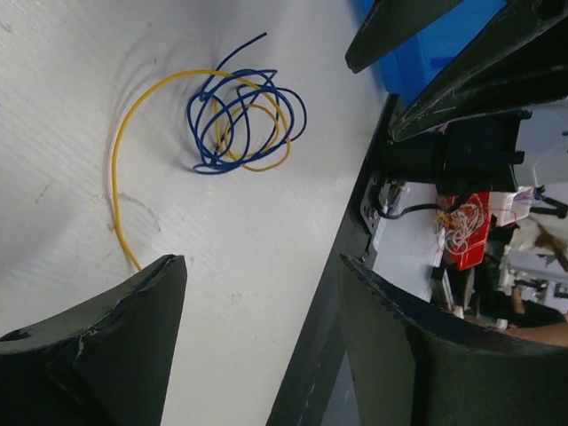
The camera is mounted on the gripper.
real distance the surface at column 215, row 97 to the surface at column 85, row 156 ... 9.0 cm.
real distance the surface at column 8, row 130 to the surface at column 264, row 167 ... 17.1 cm.
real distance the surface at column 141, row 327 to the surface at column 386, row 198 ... 43.6 cm.
